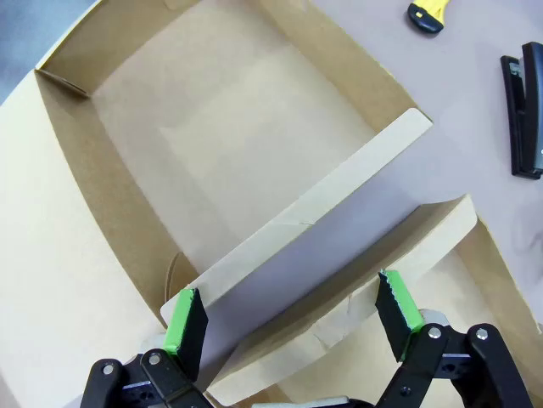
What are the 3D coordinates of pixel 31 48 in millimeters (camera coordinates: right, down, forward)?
(-349, -233, 303)

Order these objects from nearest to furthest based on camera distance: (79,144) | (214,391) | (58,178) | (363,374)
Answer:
(214,391) → (58,178) → (79,144) → (363,374)

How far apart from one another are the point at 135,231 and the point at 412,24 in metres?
0.299

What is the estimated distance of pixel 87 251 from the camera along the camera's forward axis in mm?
162

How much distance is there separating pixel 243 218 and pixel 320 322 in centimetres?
11.9

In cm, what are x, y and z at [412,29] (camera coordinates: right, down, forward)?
(13.2, -16.7, 23.3)

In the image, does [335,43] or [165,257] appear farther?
[165,257]

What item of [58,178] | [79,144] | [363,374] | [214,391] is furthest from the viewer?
[363,374]

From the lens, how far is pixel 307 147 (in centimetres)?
23.7

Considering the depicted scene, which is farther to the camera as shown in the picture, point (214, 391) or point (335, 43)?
point (335, 43)

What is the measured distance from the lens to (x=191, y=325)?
0.390 feet

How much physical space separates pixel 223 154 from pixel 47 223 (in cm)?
14.4

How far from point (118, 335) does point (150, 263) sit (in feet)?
0.174

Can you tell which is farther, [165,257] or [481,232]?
[165,257]

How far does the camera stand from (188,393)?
7.6 cm

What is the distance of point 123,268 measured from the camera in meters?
0.159

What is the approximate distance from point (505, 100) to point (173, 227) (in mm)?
326

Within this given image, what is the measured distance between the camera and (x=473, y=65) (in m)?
0.224

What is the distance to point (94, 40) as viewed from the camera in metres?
0.215

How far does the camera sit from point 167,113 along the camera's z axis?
0.828 ft

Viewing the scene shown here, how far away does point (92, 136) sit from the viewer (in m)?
0.225

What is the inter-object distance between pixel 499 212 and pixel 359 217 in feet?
0.428

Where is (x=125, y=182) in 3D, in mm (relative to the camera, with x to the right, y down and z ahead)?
(-120, -22, 234)
